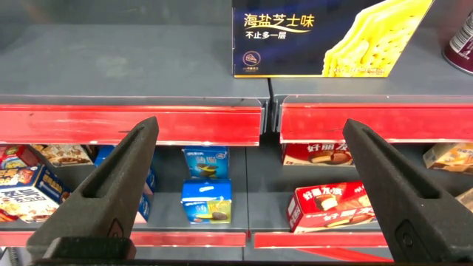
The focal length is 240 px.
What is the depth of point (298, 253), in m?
0.581
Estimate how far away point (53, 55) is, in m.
0.277
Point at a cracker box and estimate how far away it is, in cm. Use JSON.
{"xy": [303, 38], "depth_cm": 21.9}
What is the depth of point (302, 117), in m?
0.239
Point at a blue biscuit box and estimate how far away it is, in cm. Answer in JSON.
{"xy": [205, 199], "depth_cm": 47.0}
